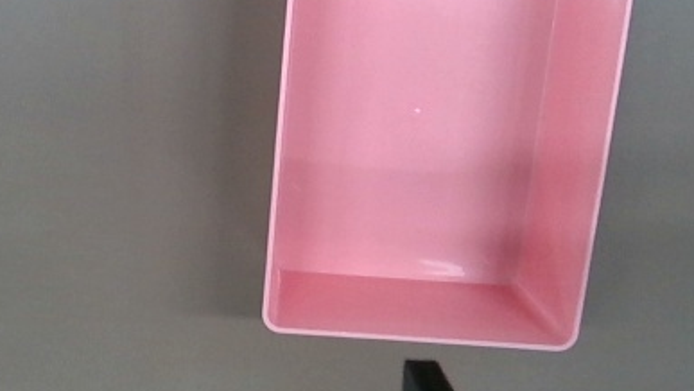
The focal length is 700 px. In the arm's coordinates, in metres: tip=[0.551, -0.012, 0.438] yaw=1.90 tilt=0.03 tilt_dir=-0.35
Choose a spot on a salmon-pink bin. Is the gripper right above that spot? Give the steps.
Salmon-pink bin: at (594, 137)
Going straight down, the gripper lands at: (243, 117)
Gap right in the image ≈ 0.262 m
Gap up in the image ≈ -0.007 m
Image right, in the arm's axes = (cos(yaw), sin(yaw)) = (cos(1.90), sin(1.90)) = (-0.323, 0.946)
Image up, in the arm's axes = (-sin(yaw), cos(yaw)) = (-0.946, -0.323)
Move = gap right × image right + gap up × image up = 0.262 × (-0.323, 0.946) + (-0.007) × (-0.946, -0.323) = (-0.078, 0.250) m
Goal = tip + move = (0.551, -0.012) + (-0.078, 0.250) = (0.473, 0.238) m
Distance to move = √((-0.078)² + 0.250²) = 0.262 m
Lined up (within 0.02 m)? 0.262 ≥ 0.02, so no
